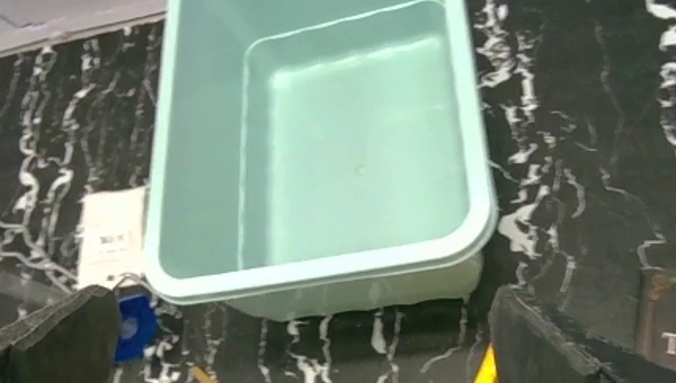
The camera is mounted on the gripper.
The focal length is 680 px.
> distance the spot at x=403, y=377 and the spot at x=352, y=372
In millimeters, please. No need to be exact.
approx 39 millimeters
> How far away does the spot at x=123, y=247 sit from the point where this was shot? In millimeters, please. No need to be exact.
Close to 605 millimeters.
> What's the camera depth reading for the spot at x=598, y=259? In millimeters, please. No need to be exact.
479 millimeters or so.
